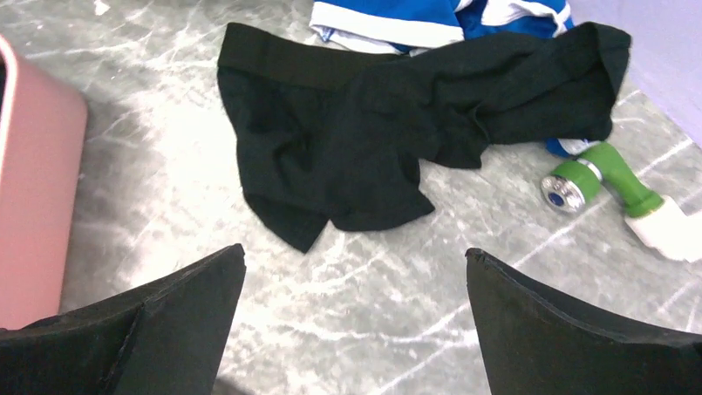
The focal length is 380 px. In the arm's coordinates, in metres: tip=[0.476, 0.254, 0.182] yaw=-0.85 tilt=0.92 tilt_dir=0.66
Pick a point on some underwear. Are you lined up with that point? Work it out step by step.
Underwear: at (340, 115)
Where the gripper would land if lowered vertically: (344, 239)
Offset right in the image ≈ -0.005 m
Offset up in the image ≈ 0.092 m
Image right, in the arm's axes = (cos(yaw), sin(yaw)) = (cos(-0.85), sin(-0.85)) = (0.660, -0.751)
Image up, in the arm's axes = (-sin(yaw), cos(yaw)) = (0.751, 0.660)
Move = offset right × image right + offset up × image up = -0.005 × (0.660, -0.751) + 0.092 × (0.751, 0.660) = (0.066, 0.064) m
Target = tip + move = (0.476, 0.254) + (0.066, 0.064) = (0.542, 0.318) m
Length of the move = √(0.066² + 0.064²) = 0.092 m
Lined up (within 0.02 m)? 0.092 ≥ 0.02, so no
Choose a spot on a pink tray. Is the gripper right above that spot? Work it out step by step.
Pink tray: at (35, 169)
Where the gripper would land if lowered vertically: (344, 239)
Offset right in the image ≈ -0.201 m
Offset up in the image ≈ 0.046 m
Image right, in the arm's axes = (cos(yaw), sin(yaw)) = (cos(-0.85), sin(-0.85)) = (0.660, -0.751)
Image up, in the arm's axes = (-sin(yaw), cos(yaw)) = (0.751, 0.660)
Move = offset right × image right + offset up × image up = -0.201 × (0.660, -0.751) + 0.046 × (0.751, 0.660) = (-0.098, 0.181) m
Target = tip + move = (0.476, 0.254) + (-0.098, 0.181) = (0.378, 0.435) m
Length of the move = √((-0.098)² + 0.181²) = 0.206 m
Lined up (within 0.02 m)? 0.206 ≥ 0.02, so no
